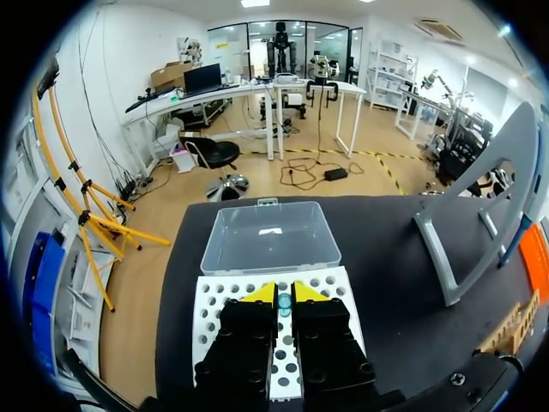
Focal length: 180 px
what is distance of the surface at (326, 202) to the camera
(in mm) 284 millimetres
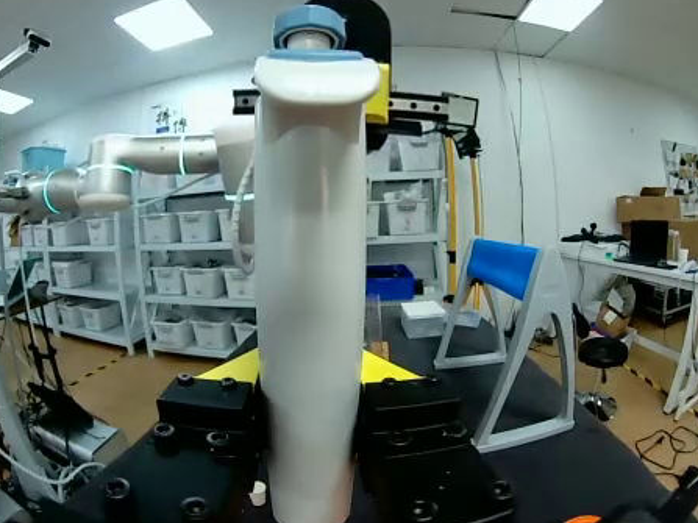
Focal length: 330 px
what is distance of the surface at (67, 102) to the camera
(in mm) 2428 millimetres
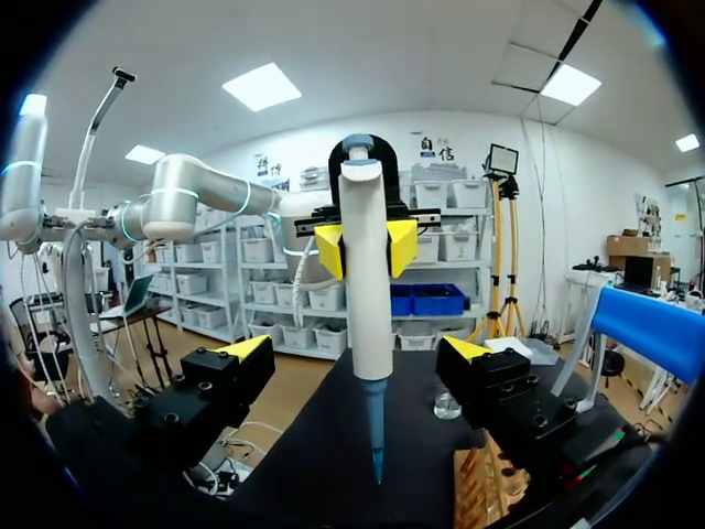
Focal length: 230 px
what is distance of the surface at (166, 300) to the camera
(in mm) 2765 millimetres
